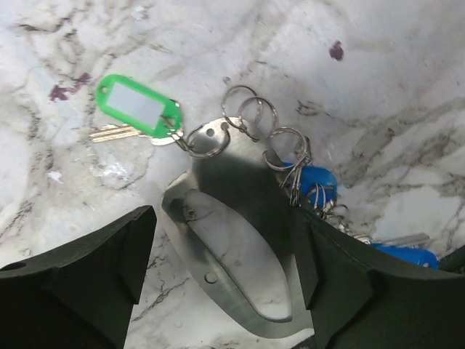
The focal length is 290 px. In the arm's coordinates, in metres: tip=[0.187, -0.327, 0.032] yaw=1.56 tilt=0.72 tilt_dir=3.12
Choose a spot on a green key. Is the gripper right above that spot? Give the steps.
Green key: at (138, 107)
Where the gripper would land: (222, 205)
Offset right in the image ≈ -0.046 m
Offset up in the image ≈ 0.056 m
Image right, in the arm's axes = (cos(yaw), sin(yaw)) = (cos(1.56), sin(1.56)) = (0.011, 1.000)
Image up, in the arm's axes = (-sin(yaw), cos(yaw)) = (-1.000, 0.011)
Move = offset right · image right + offset up · image up = -0.046 · (0.011, 1.000) + 0.056 · (-1.000, 0.011) = (-0.057, -0.045) m
New position = tip + move = (0.187, -0.327) + (-0.057, -0.045) = (0.130, -0.372) m
Length of the move = √((-0.057)² + (-0.045)²) = 0.073 m
Lined up (within 0.02 m)? 0.073 ≥ 0.02, so no
